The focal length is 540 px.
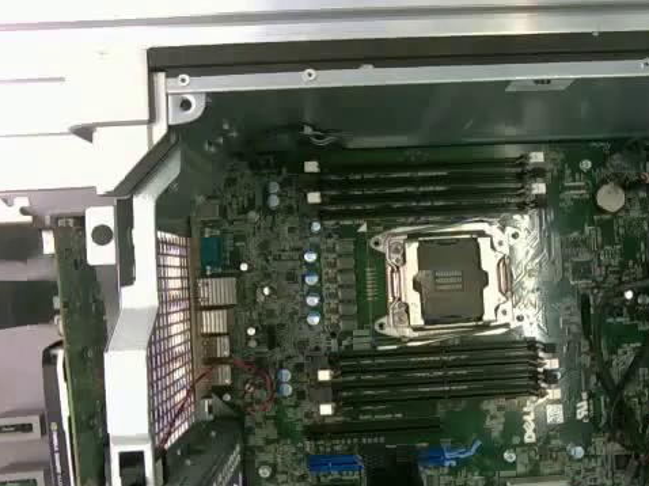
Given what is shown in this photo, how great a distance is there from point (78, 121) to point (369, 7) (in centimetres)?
24.6

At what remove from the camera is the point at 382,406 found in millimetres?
352

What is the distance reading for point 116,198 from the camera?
23.2cm

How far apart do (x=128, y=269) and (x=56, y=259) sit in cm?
9.4

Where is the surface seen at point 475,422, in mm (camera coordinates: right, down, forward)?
(102, 122, 350)

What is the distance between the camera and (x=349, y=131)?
1.054ft

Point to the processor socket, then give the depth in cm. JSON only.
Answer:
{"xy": [447, 284], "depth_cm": 35.3}

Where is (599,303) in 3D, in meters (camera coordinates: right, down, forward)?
(0.185, 0.041, 0.345)

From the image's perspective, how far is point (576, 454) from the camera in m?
0.339

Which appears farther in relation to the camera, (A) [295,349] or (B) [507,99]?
(A) [295,349]

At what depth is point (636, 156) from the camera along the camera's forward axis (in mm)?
355

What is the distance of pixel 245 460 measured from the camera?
0.354 m

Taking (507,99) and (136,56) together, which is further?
(507,99)

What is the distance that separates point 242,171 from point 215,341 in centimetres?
11.4

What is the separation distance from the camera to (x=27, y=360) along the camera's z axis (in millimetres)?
375

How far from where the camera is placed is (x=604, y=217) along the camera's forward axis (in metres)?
0.354

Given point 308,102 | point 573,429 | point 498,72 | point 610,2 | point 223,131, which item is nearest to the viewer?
point 498,72

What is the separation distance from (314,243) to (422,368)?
0.111 metres
